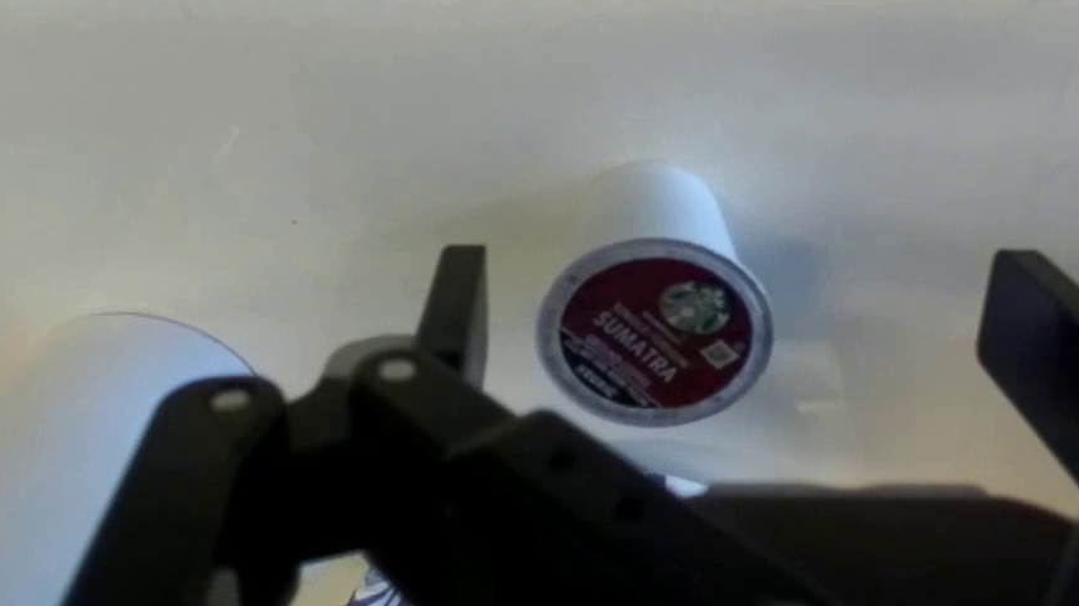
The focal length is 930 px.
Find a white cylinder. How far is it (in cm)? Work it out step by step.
Position in the image: (656, 312)
Edges: (569, 264), (770, 344)
Apparent size = √((770 − 569)² + (344 − 264)²) = 216 px
Actual size ≈ 4.5 cm
Depth = focal length × actual size / apparent size = 930 × 4.5 / 216 = 19.4 cm
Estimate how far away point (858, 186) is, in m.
0.225
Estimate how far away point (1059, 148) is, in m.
0.217
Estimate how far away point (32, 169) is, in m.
0.236
